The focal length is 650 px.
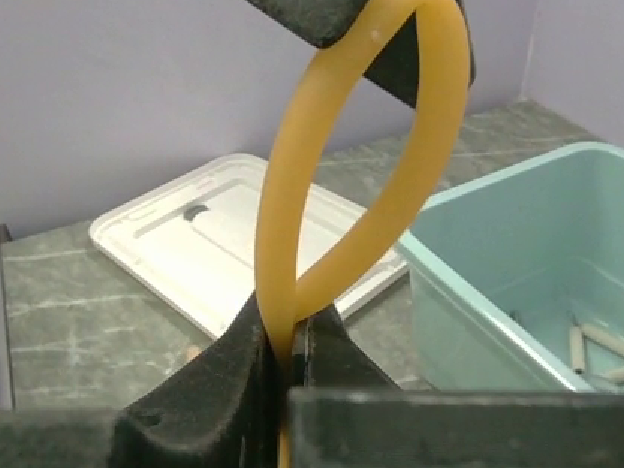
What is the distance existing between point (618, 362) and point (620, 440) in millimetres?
533

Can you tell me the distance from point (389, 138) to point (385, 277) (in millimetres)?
288

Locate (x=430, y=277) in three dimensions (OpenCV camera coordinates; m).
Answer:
(0.072, 0.027, 0.398)

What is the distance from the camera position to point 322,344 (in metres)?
0.104

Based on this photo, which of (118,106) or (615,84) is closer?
(118,106)

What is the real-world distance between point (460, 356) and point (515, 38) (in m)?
0.596

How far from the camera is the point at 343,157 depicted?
31.49 inches

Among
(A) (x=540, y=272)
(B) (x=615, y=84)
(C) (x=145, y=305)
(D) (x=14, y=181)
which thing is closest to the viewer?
(A) (x=540, y=272)

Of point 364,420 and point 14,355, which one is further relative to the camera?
point 14,355

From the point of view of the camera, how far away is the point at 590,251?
539 millimetres

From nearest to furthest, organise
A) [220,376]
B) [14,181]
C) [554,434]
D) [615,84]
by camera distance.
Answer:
[554,434], [220,376], [14,181], [615,84]

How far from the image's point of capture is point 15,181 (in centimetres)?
69.7

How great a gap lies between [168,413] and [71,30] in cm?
64.3

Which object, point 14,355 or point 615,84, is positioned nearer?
point 14,355

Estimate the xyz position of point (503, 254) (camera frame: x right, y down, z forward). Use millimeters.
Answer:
(151, 17, 510)

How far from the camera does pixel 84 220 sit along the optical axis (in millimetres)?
720

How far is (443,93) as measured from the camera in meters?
0.096

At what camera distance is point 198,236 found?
674mm

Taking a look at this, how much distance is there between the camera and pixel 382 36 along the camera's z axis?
0.087 metres

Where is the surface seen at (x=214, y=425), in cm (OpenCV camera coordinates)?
(-1.0, 2.0, 7.0)

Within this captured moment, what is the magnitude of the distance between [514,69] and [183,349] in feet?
2.050

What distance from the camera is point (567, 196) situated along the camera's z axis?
512 mm

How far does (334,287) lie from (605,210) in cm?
46.5
